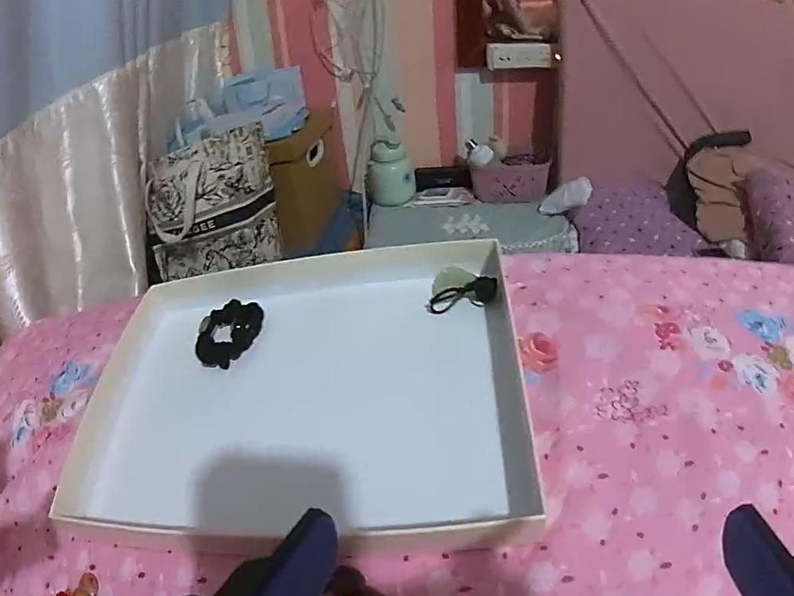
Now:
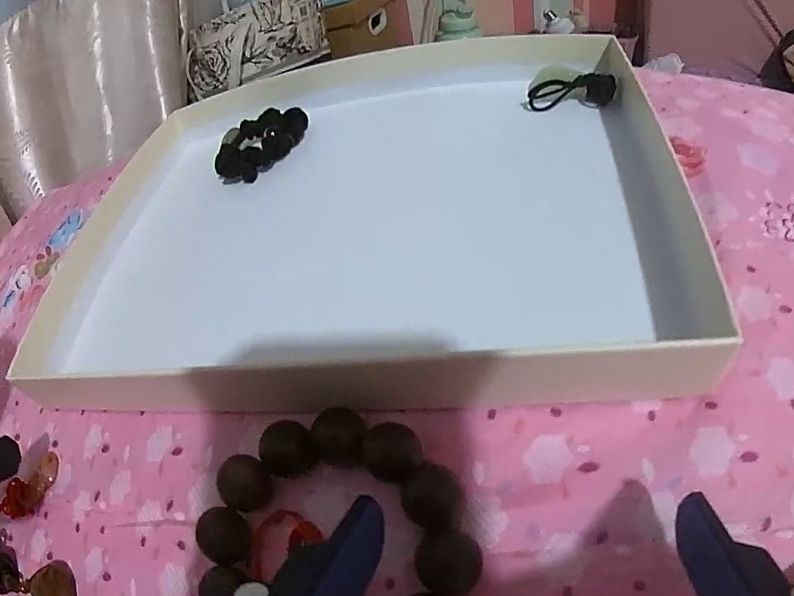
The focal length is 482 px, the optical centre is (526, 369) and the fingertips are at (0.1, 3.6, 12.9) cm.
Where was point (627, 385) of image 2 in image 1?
[485, 540]
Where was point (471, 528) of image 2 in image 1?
out of view
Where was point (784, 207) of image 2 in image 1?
[615, 390]
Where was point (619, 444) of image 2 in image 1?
[483, 574]
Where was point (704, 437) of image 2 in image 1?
[536, 568]
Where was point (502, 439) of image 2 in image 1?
[413, 573]
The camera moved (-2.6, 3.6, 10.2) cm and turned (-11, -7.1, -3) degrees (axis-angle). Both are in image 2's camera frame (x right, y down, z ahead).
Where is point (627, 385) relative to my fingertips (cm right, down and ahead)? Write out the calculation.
In image 1: (485, 540)
Lens distortion: small
Without the rotation = (485, 540) rotated by (11, 7.1, 3) degrees = (539, 440)
Disparity in x = 539 - 627 = -88 px
Pixels from centre = 539 - 526 = 13 px
Depth = (focal length * move right - pixels from centre * move ahead) / disparity = (482 * (-2.6) - 13 * 10.2) / (-88) = (-1253.2 - 132.6) / (-88) = -1385.8 / (-88) = 15.7 cm
Right of the camera = (x - centre x) * depth / focal length = (627 - 526) * 15.7 / 482 = 3.3 cm
Down from the camera = (y - centre y) * depth / focal length = (385 - 369) * 15.7 / 482 = 0.5 cm
Offset = (right, down, depth) - fingertips = (3.3, 0.5, 15.7) - (0.1, 3.6, 12.9) = (3.2, -3.1, 2.8) cm
If I closed now, would that point be between the fingertips? no
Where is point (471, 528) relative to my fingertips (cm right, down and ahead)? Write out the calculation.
In image 1: out of view, so can't triangulate
Depth ≈ 13.8 cm
Right of the camera ≈ -1.7 cm
Down from the camera ≈ 4.8 cm
Offset = (right, down, depth) - fingertips = (-1.7, 4.8, 13.8) - (0.1, 3.6, 12.9) = (-1.8, 1.2, 0.9) cm
If I closed now, would that point be between the fingertips? maybe
